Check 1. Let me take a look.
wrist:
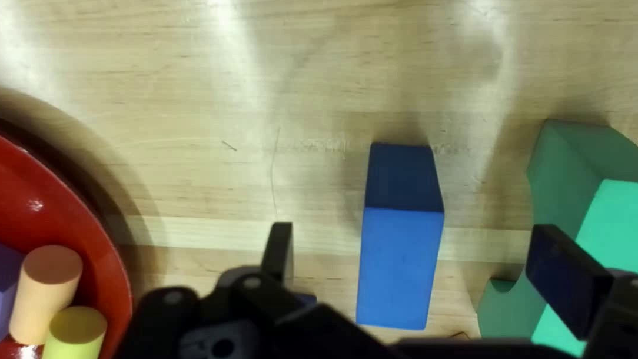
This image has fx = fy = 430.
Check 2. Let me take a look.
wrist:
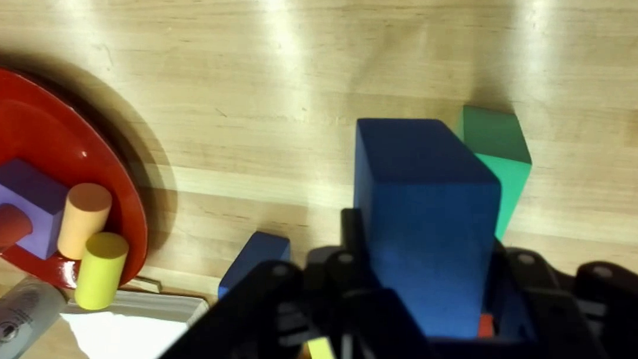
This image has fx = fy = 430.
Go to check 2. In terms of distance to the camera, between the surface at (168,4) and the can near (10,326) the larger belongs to the can near (10,326).
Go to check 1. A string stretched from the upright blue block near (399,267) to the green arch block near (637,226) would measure 9.9 cm.
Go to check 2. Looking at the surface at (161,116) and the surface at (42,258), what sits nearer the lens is the surface at (161,116).
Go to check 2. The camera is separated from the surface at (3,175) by 41.5 cm.
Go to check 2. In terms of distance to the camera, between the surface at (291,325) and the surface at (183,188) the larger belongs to the surface at (183,188).
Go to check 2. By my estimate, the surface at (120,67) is 35.4 cm from the camera.
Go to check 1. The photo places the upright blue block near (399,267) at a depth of 19.1 cm.
